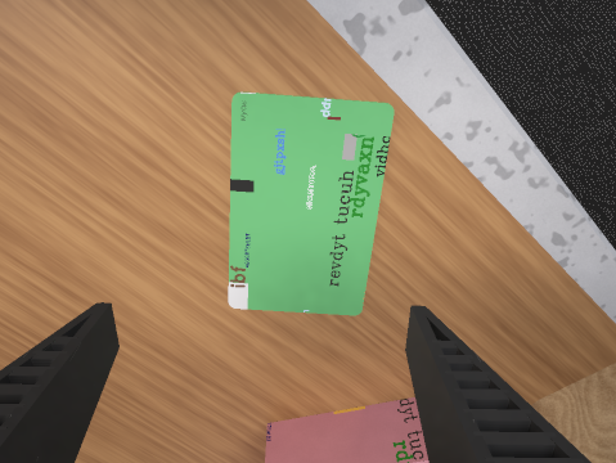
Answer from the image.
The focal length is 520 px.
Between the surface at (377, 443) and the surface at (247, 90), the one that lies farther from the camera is the surface at (377, 443).
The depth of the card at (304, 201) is 18.9 cm.
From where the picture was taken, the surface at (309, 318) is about 21.4 cm away.
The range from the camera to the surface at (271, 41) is 16.5 cm.
